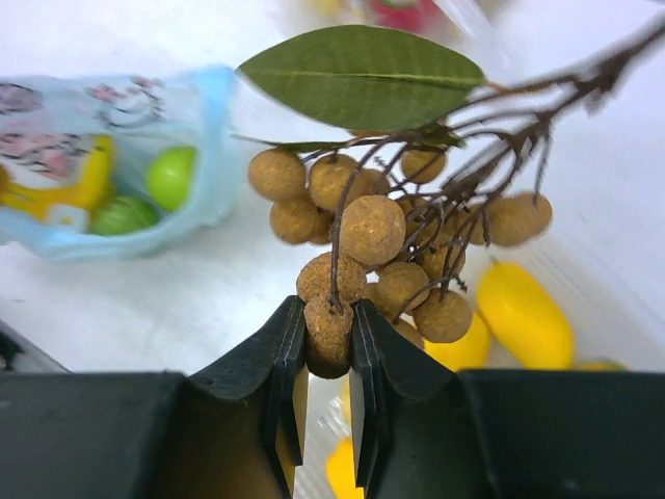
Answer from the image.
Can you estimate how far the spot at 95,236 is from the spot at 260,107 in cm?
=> 25.7
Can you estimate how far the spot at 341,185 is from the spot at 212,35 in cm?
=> 49.1
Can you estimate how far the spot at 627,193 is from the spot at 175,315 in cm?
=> 53.0
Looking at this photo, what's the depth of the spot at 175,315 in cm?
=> 51.4
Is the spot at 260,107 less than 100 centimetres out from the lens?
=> Yep.
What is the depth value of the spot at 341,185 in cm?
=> 15.6
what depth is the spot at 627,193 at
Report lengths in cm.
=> 41.7
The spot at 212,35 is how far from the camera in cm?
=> 54.0
